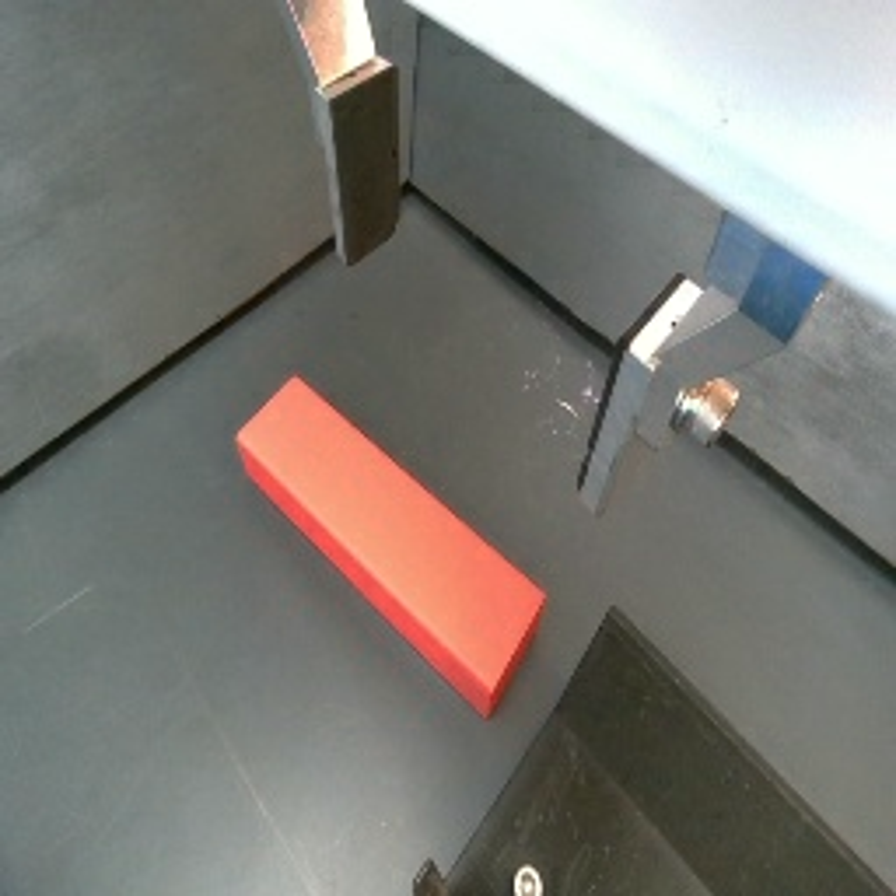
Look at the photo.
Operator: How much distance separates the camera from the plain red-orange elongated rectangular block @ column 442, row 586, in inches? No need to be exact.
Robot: approx. 9 inches
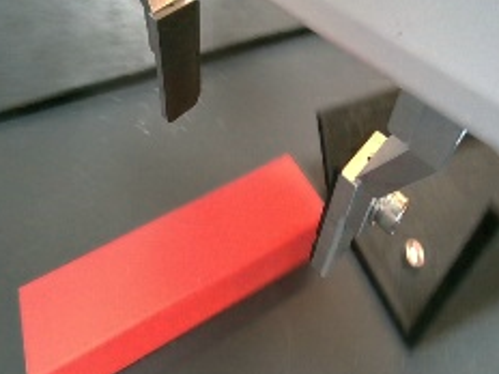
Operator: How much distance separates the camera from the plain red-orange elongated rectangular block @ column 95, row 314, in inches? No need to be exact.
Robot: approx. 6 inches
